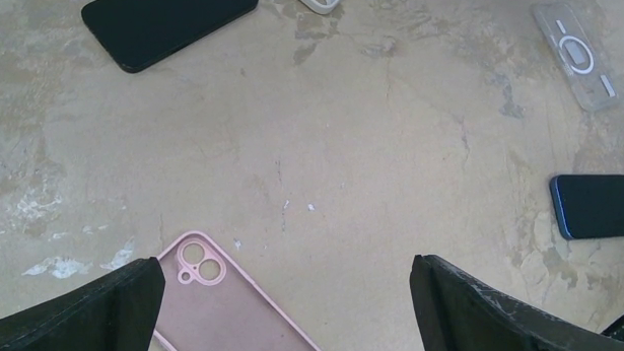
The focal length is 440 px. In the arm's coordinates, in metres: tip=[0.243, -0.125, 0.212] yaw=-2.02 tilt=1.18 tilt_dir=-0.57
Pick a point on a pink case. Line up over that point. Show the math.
Pink case: at (224, 330)
Going straight down, the gripper lands at: (221, 307)
Offset right in the image: about 0.003 m
Offset up in the image: about -0.016 m
Image right, in the arm's axes = (cos(yaw), sin(yaw)) = (cos(-2.02), sin(-2.02)) = (-0.434, -0.901)
Image up, in the arm's axes = (-sin(yaw), cos(yaw)) = (0.901, -0.434)
Move = offset right * image right + offset up * image up = 0.003 * (-0.434, -0.901) + (-0.016) * (0.901, -0.434) = (-0.016, 0.004) m
Target = tip + move = (0.243, -0.125) + (-0.016, 0.004) = (0.227, -0.121) m
Length of the move = sqrt((-0.016)^2 + 0.004^2) = 0.016 m
Already lined up (within 0.02 m)? 0.016 < 0.02, so yes
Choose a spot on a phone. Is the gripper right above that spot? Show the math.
Phone: at (159, 14)
Going straight down, the gripper lands at: (221, 307)
Offset right in the image: about -0.073 m
Offset up in the image: about 0.243 m
Image right, in the arm's axes = (cos(yaw), sin(yaw)) = (cos(-2.02), sin(-2.02)) = (-0.434, -0.901)
Image up, in the arm's axes = (-sin(yaw), cos(yaw)) = (0.901, -0.434)
Move = offset right * image right + offset up * image up = -0.073 * (-0.434, -0.901) + 0.243 * (0.901, -0.434) = (0.251, -0.040) m
Target = tip + move = (0.243, -0.125) + (0.251, -0.040) = (0.494, -0.165) m
Length of the move = sqrt(0.251^2 + (-0.040)^2) = 0.254 m
Lined up (within 0.02 m)? 0.254 >= 0.02, so no
